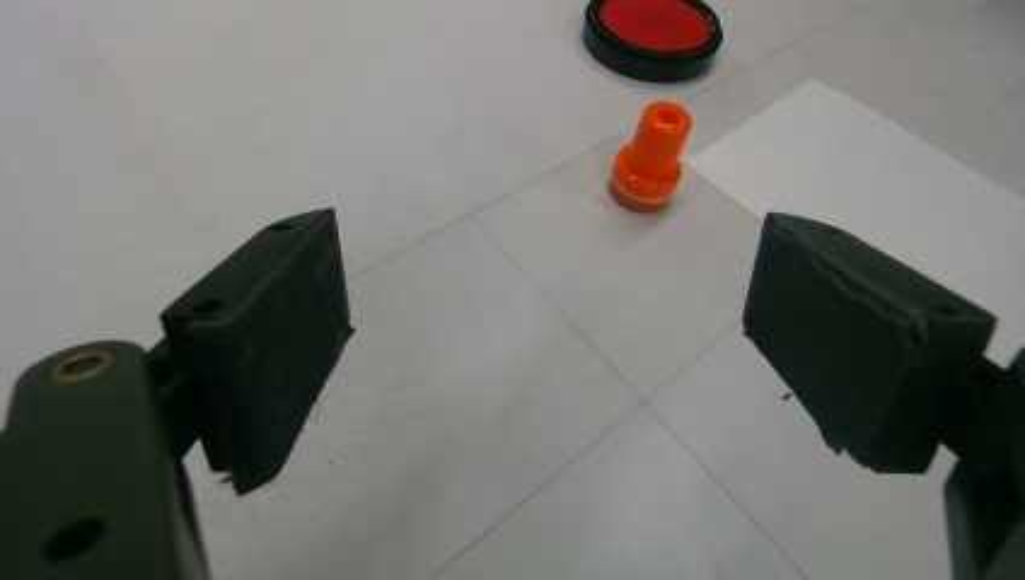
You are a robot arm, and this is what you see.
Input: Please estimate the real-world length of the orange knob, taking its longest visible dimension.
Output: approx. 1.6 in
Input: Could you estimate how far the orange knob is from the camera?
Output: approx. 7.6 in
